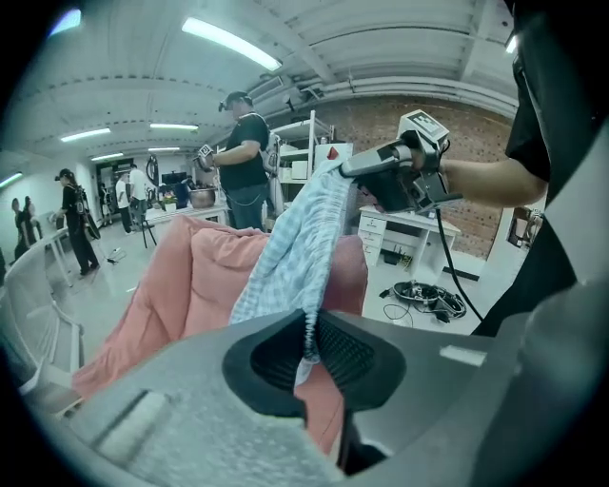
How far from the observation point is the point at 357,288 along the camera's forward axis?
22.8cm

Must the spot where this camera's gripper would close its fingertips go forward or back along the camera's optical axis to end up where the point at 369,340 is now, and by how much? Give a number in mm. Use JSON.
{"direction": "back", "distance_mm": 52}

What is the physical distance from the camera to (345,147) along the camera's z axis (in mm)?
1547

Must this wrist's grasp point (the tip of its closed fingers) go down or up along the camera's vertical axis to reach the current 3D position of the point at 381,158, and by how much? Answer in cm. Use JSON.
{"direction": "up", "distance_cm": 16.0}

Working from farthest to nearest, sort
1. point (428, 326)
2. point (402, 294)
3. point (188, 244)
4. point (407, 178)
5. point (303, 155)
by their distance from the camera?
point (303, 155), point (402, 294), point (428, 326), point (188, 244), point (407, 178)

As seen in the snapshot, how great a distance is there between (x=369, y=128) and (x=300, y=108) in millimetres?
1456

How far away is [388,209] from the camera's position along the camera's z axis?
214mm

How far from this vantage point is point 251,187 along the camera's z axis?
1.108 m

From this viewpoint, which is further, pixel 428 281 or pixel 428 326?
pixel 428 281

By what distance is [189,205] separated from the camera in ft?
3.400

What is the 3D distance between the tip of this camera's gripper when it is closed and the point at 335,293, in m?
0.127

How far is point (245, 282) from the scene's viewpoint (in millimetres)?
319

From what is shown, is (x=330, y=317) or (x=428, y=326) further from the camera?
(x=428, y=326)

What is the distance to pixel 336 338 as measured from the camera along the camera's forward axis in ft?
0.257

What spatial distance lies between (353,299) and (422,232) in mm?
2006

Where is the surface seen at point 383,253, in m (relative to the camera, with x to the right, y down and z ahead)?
(1.196, 0.246, 2.098)

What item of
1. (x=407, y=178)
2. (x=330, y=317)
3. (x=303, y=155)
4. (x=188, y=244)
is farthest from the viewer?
(x=303, y=155)

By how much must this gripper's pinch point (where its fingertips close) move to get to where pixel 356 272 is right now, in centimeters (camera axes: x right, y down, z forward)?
(7.7, 0.7, 13.0)

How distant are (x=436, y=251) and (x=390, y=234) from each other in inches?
27.63

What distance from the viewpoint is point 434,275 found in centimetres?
147.4

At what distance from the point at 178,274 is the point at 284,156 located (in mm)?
2231

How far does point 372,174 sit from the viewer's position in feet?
0.628

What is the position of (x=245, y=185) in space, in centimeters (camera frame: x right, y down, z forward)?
(-50.6, -43.3, 107.8)

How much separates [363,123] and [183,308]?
110.47 inches

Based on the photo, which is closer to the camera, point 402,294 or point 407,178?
point 407,178

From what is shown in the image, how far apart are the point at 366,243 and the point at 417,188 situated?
5.813ft

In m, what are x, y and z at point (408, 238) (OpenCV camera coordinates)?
(1.454, 0.005, 1.825)
